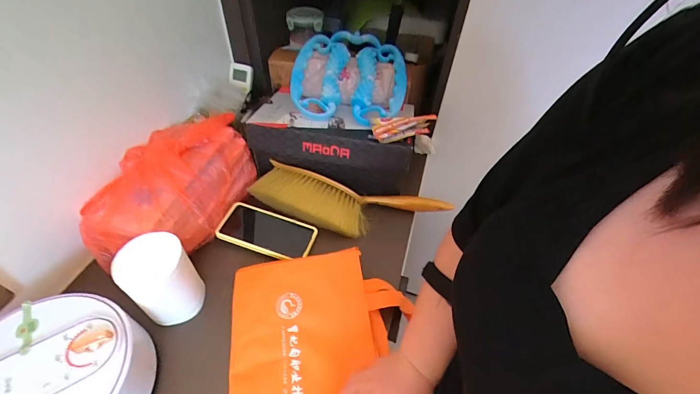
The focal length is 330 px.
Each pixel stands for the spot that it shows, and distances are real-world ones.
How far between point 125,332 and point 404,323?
15.19 inches

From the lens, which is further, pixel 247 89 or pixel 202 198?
pixel 247 89

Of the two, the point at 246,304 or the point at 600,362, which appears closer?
the point at 600,362

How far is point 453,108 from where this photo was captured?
75.2 cm

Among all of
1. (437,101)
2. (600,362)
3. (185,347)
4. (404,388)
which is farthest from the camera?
(437,101)

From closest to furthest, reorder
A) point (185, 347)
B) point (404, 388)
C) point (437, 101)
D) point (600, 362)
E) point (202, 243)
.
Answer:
point (600, 362) → point (404, 388) → point (185, 347) → point (202, 243) → point (437, 101)

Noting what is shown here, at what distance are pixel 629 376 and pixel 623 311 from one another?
0.030 m

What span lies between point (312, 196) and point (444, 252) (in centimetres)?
28.8

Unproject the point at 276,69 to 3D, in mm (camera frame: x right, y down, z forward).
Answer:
(-164, -283, 726)

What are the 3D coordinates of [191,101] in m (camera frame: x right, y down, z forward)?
(-0.354, -0.213, 0.729)

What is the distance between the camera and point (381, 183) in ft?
2.187

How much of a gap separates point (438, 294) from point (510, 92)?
0.603 m

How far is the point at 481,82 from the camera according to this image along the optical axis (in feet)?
2.432

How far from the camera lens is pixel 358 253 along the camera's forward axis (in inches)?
21.10

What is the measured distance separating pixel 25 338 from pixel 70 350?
0.234 feet

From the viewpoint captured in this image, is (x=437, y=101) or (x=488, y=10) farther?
(x=437, y=101)

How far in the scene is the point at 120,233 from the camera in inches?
18.72

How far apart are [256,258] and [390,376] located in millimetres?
297

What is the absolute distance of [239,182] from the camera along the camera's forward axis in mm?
634

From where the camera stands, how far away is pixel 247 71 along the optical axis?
769 millimetres

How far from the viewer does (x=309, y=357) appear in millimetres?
460

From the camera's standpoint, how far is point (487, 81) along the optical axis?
744 mm

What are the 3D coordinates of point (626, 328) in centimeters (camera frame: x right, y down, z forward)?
(13.9, 6.6, 16.4)
